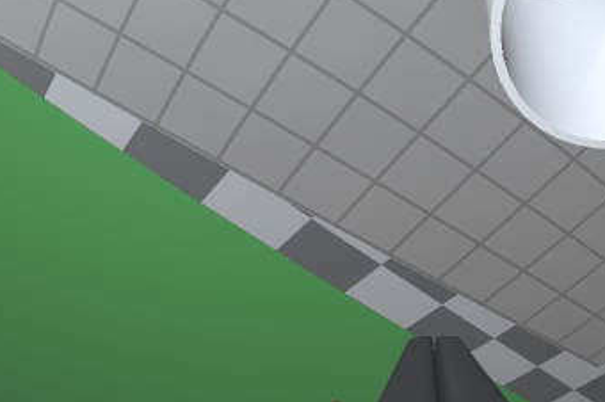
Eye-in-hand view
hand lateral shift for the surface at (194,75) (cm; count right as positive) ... -9.7
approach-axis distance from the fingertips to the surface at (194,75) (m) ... 0.192
